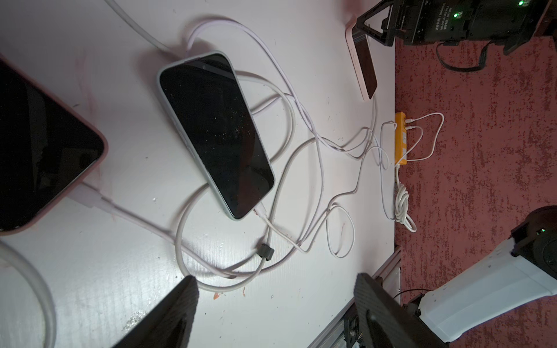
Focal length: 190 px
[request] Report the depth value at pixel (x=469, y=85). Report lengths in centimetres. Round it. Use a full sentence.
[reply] Pixel (x=469, y=85) sits 55 cm from the camera.
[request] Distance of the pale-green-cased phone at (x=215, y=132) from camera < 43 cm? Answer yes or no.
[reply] yes
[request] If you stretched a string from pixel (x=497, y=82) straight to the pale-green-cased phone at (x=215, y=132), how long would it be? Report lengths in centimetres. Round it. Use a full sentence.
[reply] Between pixel (x=497, y=82) and the pale-green-cased phone at (x=215, y=132), the distance is 73 cm.
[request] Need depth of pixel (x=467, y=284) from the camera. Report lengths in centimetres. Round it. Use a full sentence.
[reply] Pixel (x=467, y=284) sits 31 cm from the camera.
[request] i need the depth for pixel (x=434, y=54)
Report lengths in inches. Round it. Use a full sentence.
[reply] The depth of pixel (x=434, y=54) is 23 in.
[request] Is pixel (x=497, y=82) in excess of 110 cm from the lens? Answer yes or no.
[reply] no
